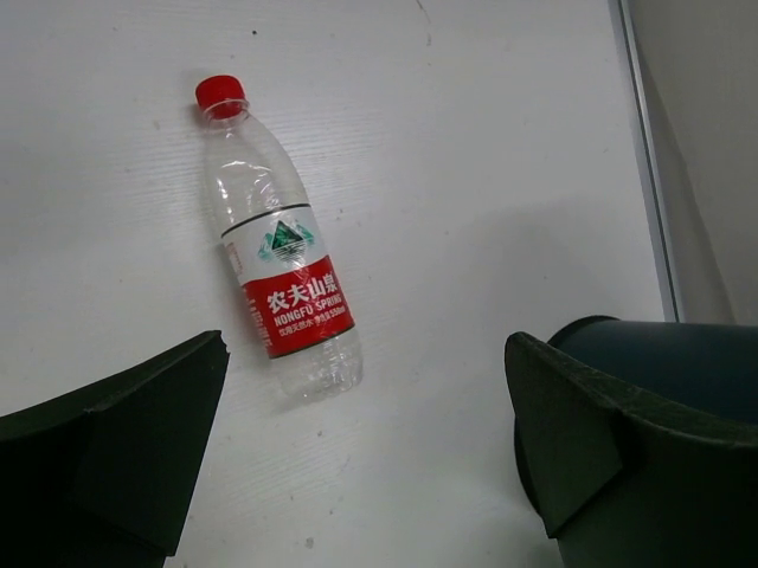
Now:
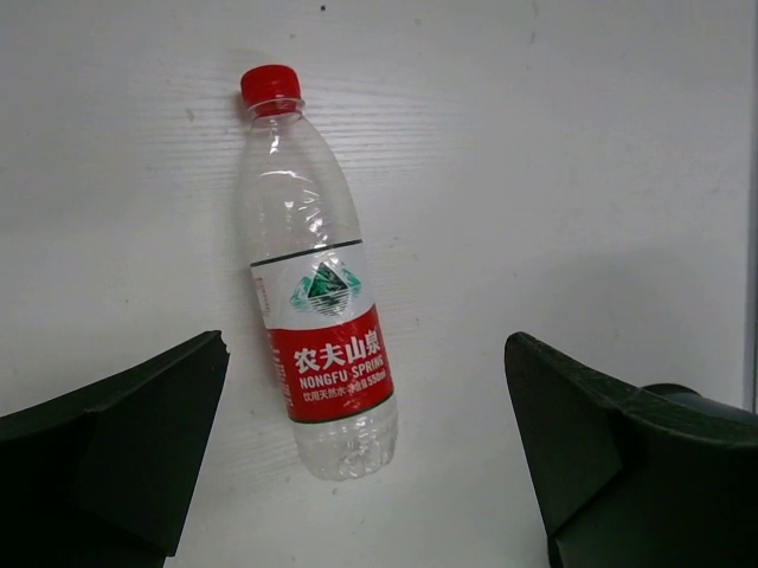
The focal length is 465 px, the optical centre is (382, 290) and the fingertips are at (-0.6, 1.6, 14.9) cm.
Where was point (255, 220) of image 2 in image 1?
[220, 201]
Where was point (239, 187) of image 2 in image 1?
[205, 179]
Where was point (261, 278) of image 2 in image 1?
[231, 243]
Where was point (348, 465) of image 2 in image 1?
[325, 385]
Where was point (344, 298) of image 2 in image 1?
[301, 248]
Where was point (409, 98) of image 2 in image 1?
[335, 97]
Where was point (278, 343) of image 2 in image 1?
[253, 293]
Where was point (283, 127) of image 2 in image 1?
[235, 126]
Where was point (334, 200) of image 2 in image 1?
[283, 175]
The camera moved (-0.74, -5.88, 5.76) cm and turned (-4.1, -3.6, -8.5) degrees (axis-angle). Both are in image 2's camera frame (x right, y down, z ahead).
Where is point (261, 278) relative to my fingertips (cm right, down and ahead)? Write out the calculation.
In image 1: (231, 243)
Lens distortion: small
With the camera's turn undone = (231, 243) rotated by (4.1, 3.6, 8.5) degrees = (272, 191)
Shift in y = 191 - 278 = -87 px
Pixels from centre = 191 - 290 = -99 px
Depth = (focal length * move down - pixels from centre * move ahead) / shift = (465 * (-5.88) - (-99) * 5.76) / (-87) = (-2734.2 - (-570.24)) / (-87) = -2163.96 / (-87) = 24.9 cm
Right of the camera = (x - centre x) * depth / focal length = (261 - 382) * 24.9 / 465 = -6.5 cm
Down from the camera = (y - centre y) * depth / focal length = (278 - 290) * 24.9 / 465 = -0.6 cm
Offset = (right, down, depth) - fingertips = (-6.5, -0.6, 24.9) - (-0.6, 1.6, 14.9) = (-5.9, -2.2, 10.0) cm
Between the fingers? no
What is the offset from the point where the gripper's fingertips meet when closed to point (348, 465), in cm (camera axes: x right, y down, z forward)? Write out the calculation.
In image 1: (325, 385)
Lens distortion: small
With the camera's turn undone = (325, 385) rotated by (4.1, 3.6, 8.5) degrees = (344, 343)
Shift in y = 343 - 465 = -122 px
Pixels from centre = 343 - 290 = 53 px
Depth = (focal length * move down - pixels from centre * move ahead) / shift = (465 * (-5.88) - 53 * 5.76) / (-122) = (-2734.2 - 305.28) / (-122) = -3039.48 / (-122) = 24.9 cm
Right of the camera = (x - centre x) * depth / focal length = (348 - 382) * 24.9 / 465 = -1.8 cm
Down from the camera = (y - centre y) * depth / focal length = (465 - 290) * 24.9 / 465 = 9.4 cm
Offset = (right, down, depth) - fingertips = (-1.8, 9.4, 24.9) - (-0.6, 1.6, 14.9) = (-1.2, 7.8, 10.0) cm
Between the fingers? no
